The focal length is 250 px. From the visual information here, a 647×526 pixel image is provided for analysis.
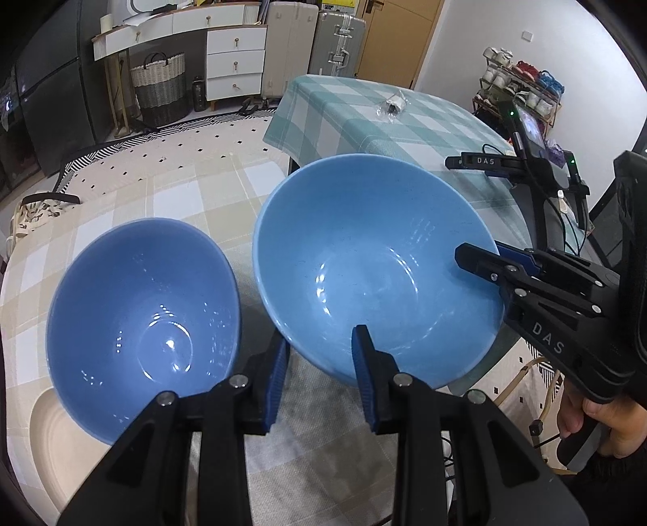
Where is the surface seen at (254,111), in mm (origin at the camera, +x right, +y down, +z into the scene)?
(-420, -981, 1291)

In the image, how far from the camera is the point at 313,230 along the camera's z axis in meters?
0.186

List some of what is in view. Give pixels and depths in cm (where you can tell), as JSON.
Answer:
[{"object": "cream plate", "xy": [44, 441]}, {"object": "darker blue bowl", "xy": [141, 307], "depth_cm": 18.6}, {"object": "beige checked table", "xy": [170, 189], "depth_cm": 31.2}]

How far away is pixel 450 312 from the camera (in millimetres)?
164

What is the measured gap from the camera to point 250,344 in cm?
21.8

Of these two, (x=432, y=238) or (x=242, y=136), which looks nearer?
(x=432, y=238)

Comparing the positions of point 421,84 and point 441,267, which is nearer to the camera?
point 441,267

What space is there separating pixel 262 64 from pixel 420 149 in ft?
4.573

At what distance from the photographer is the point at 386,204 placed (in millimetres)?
199

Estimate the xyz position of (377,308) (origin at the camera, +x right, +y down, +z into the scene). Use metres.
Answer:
(0.044, 0.031, 0.188)

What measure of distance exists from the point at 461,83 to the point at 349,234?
8.766ft

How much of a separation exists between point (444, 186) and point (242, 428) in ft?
0.661

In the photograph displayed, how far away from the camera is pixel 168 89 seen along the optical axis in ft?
3.095

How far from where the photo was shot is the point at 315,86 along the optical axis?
442 millimetres

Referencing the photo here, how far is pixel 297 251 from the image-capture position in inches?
6.78

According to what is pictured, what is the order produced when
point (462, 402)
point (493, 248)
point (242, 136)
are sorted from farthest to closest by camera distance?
point (242, 136)
point (493, 248)
point (462, 402)

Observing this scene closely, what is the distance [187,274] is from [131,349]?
93 millimetres

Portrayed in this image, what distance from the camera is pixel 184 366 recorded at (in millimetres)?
175
